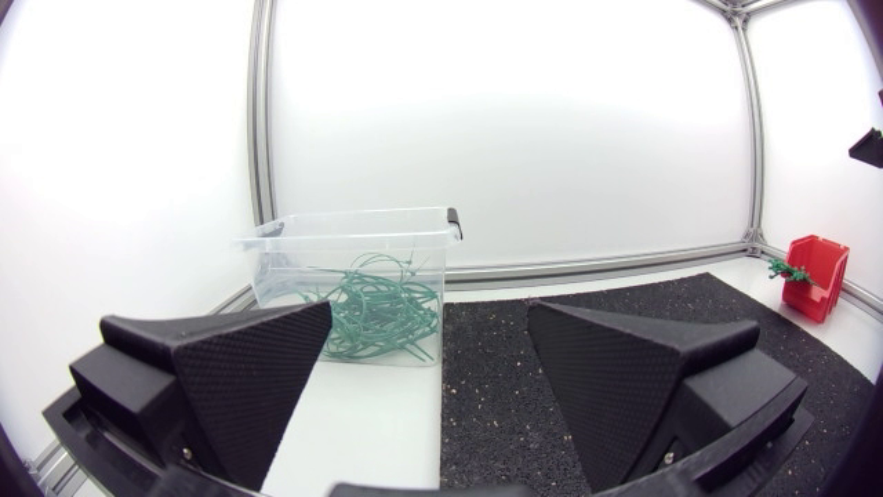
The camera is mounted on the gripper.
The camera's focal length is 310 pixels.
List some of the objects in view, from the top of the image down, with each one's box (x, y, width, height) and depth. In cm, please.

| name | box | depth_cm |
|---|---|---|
| clear plastic bin | [240, 207, 222, 159] | 33.1 |
| black rubber mat | [440, 273, 432, 223] | 24.5 |

